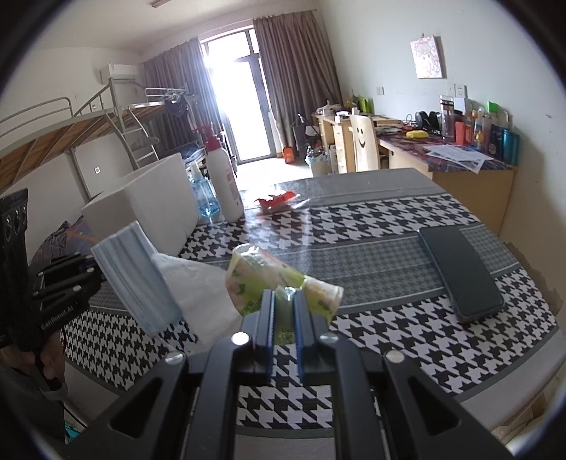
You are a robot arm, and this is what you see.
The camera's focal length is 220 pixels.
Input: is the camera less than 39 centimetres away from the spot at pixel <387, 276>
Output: yes
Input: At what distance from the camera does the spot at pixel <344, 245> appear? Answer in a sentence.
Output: It's about 30.5 centimetres away.
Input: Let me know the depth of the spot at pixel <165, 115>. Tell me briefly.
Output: About 310.7 centimetres from the camera.
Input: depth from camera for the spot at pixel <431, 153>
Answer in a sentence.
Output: I'd say 60.1 centimetres.
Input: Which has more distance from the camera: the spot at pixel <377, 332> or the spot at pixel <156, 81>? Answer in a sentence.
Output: The spot at pixel <156, 81> is more distant.
